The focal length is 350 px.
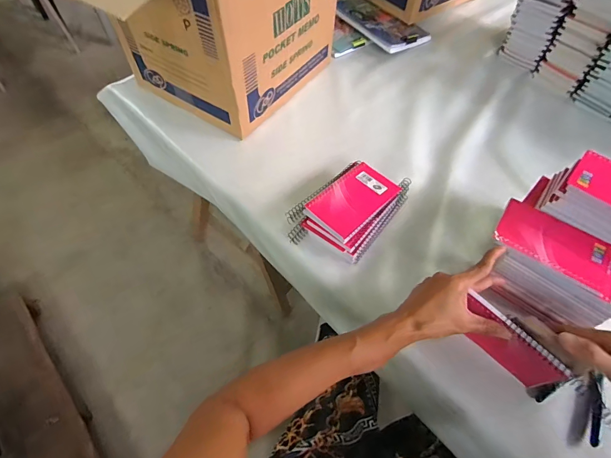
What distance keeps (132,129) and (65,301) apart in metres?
0.852

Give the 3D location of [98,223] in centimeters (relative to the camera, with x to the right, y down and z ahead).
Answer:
(-84.7, -2.4, 143.8)

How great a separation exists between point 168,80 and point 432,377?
0.656 m

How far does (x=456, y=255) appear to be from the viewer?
1.742ft

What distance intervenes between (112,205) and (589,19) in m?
1.632

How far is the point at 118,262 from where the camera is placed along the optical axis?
1.410 m

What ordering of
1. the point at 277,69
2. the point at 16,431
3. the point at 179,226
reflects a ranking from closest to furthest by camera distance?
the point at 277,69 < the point at 16,431 < the point at 179,226

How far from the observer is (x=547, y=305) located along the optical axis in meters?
0.461

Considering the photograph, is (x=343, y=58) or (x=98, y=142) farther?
(x=98, y=142)

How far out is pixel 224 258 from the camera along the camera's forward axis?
1461 millimetres

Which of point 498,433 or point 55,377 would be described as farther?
point 55,377

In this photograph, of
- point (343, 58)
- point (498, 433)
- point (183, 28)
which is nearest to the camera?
point (498, 433)

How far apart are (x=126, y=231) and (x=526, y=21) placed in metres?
1.480

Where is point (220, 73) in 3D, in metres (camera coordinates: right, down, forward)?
(-0.133, -0.244, 0.550)

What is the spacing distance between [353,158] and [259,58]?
24.1 centimetres

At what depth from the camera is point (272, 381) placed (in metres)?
0.370

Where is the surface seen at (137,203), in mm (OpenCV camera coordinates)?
(-737, -113, 1541)

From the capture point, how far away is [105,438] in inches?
43.22

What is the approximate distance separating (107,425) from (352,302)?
107.1cm

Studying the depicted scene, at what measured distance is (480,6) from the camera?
991 mm

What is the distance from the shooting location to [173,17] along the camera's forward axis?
52.3 cm

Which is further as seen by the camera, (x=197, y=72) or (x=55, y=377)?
(x=55, y=377)

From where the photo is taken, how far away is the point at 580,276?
41.7 cm
